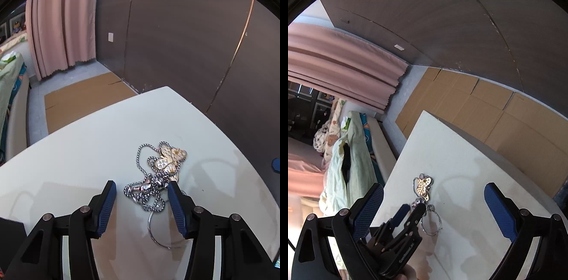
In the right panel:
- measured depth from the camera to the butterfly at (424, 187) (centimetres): 22.3
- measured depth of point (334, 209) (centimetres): 89.8
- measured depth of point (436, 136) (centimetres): 23.5
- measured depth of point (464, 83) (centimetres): 80.4
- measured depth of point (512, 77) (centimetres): 46.1
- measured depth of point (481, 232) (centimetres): 13.2
